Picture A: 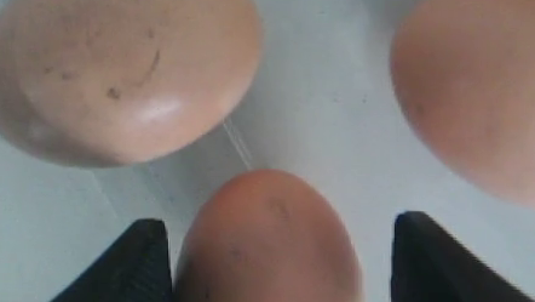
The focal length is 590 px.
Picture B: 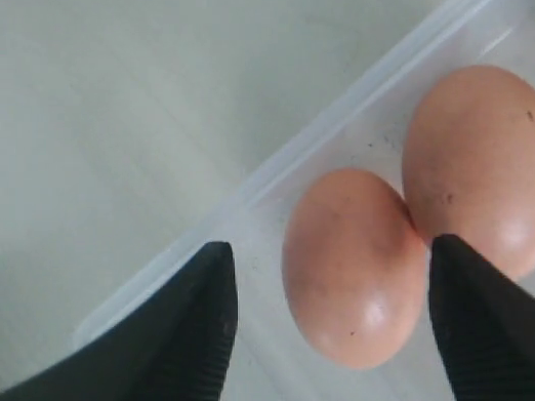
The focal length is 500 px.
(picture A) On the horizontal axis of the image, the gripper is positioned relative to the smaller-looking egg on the left.
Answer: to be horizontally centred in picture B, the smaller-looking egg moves left.
